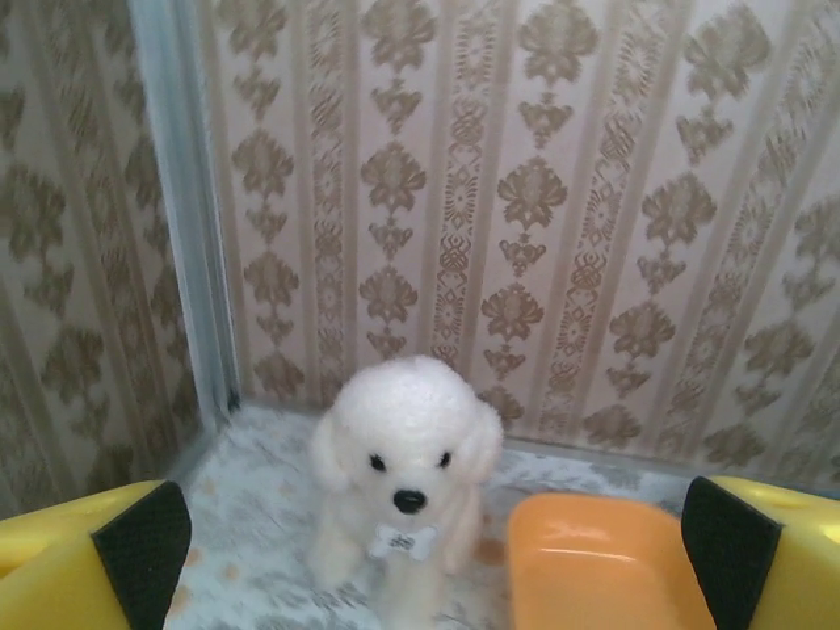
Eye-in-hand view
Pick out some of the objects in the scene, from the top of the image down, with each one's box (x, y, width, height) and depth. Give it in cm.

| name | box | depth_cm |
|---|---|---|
| white plush dog | [308, 356, 195, 274] | 33.9 |
| orange plastic tray | [508, 494, 207, 136] | 46.7 |

